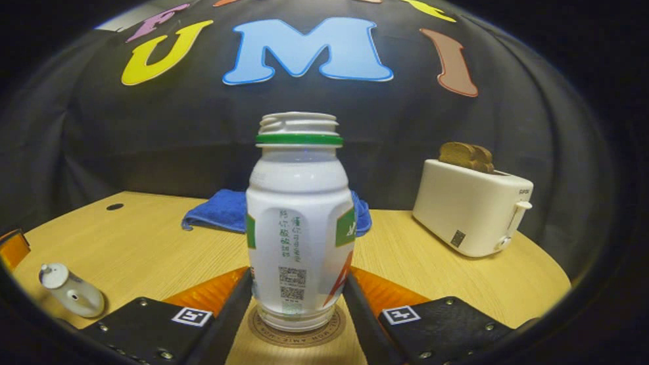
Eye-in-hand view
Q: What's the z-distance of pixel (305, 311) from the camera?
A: 4.2 in.
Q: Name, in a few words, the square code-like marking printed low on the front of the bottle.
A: a QR code
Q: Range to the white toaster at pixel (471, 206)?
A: 10.4 in.
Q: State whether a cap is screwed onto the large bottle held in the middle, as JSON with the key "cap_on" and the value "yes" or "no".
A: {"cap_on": "no"}
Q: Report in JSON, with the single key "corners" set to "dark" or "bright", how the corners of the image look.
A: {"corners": "dark"}
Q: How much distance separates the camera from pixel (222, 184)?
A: 20.1 in.
